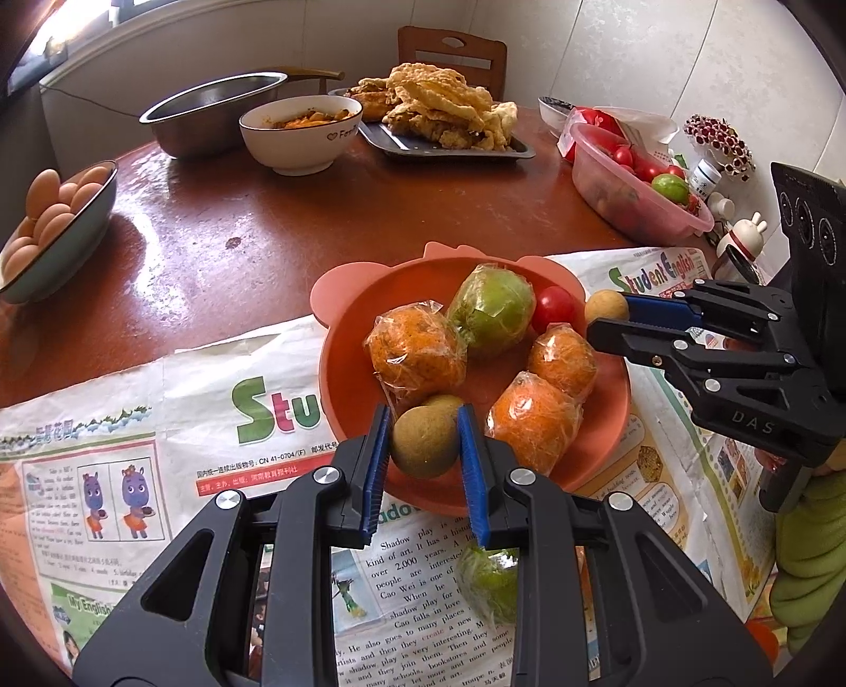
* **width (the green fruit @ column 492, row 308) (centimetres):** 3.7
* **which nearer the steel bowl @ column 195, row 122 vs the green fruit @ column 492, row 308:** green fruit
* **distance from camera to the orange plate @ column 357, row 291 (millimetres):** 152
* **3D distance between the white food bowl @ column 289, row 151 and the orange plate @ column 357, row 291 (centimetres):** 16.2
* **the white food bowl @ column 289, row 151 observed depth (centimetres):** 21.5
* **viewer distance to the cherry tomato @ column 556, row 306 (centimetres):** 16.3
